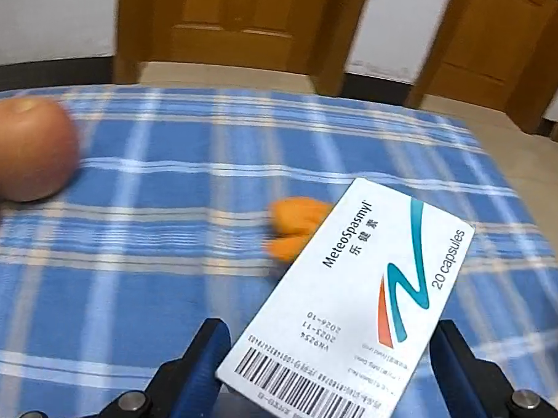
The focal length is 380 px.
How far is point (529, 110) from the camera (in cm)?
202.8
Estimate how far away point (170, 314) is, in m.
0.173
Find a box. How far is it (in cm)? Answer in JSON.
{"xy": [330, 354], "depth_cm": 10.0}
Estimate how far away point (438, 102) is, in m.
1.946
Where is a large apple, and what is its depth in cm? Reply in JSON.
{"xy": [25, 152], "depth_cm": 16.1}
